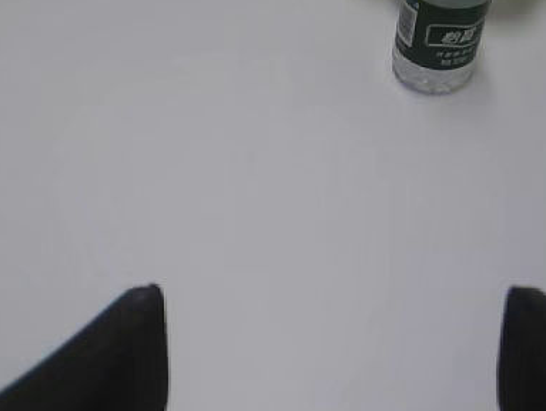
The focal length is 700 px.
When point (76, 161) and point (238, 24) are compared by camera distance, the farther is point (238, 24).
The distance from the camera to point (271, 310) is 0.39 m.
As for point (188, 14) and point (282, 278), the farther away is point (188, 14).
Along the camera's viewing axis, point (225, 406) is 0.36 m out.
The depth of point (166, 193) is 0.44 m.
